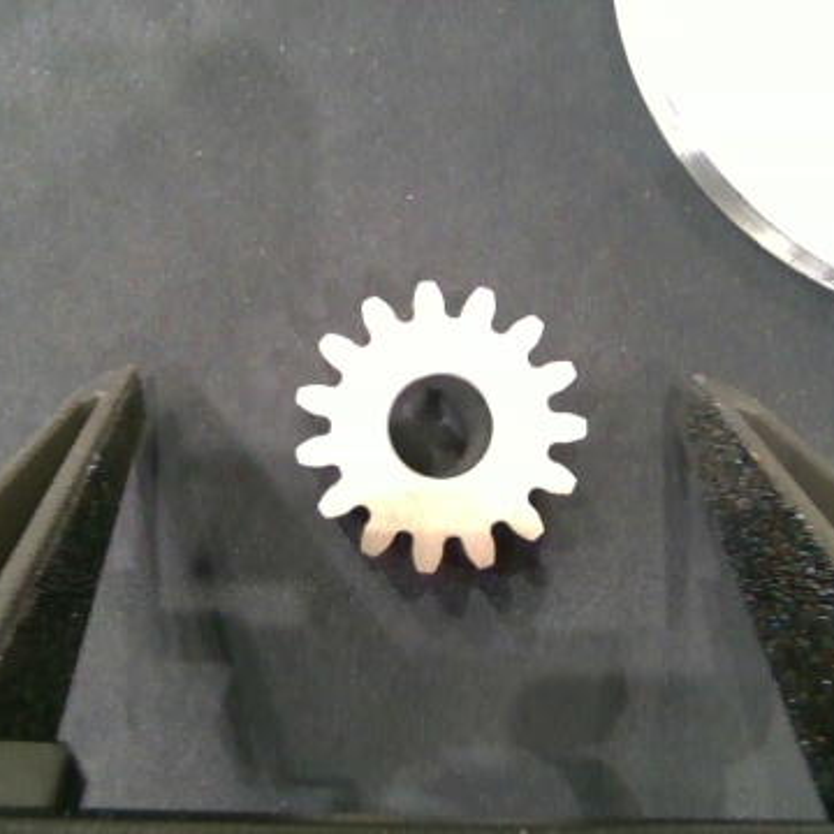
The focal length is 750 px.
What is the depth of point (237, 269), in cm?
13.5
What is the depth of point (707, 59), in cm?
13.2
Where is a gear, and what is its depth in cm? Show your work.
Location: (445, 508)
Edge pixels: (441, 293), (441, 559)
Apparent span = 559 - 293 = 266 px
Real span: about 3.8 cm
Depth = focal length * real span / apparent span = 750 * 3.8 / 266 = 10.7 cm
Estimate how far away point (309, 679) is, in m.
0.132
